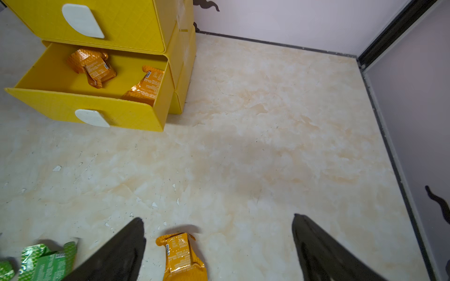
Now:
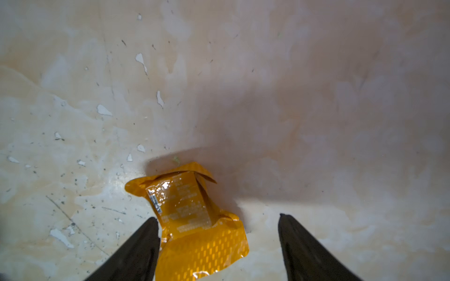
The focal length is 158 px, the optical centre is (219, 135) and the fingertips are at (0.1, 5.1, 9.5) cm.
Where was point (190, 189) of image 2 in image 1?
[184, 242]
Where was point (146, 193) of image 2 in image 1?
[164, 243]
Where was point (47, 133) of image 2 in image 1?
[127, 213]
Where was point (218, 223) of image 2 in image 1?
[193, 267]
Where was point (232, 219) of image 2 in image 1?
[201, 266]
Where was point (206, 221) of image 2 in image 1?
[188, 261]
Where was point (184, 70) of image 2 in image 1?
[189, 191]
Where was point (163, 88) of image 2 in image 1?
[180, 197]
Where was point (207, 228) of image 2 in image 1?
[188, 269]
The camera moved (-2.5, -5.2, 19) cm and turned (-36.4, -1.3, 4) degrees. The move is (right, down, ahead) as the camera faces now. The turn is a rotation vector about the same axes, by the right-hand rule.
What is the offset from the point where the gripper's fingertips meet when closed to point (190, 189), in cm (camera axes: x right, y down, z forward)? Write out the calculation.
In image 1: (184, 242)
Lens distortion: small, but non-square pixels can throw off triangulation
Depth: about 10.7 cm
Right of the camera: about -2.0 cm
Down from the camera: about 3.4 cm
Offset = (right, down, depth) - fingertips = (-2.0, 3.4, 10.7) - (0.1, 5.1, 9.5) = (-2.1, -1.7, 1.2) cm
Between the fingers? no
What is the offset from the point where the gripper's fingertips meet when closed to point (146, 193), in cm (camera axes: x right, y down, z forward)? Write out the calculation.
In image 1: (164, 243)
Lens distortion: small, but non-square pixels can throw off triangulation
Depth: about 10.9 cm
Right of the camera: about -5.0 cm
Down from the camera: about 3.8 cm
Offset = (right, down, depth) - fingertips = (-5.0, 3.8, 10.9) - (0.1, 5.1, 9.5) = (-5.1, -1.3, 1.4) cm
Between the fingers? no
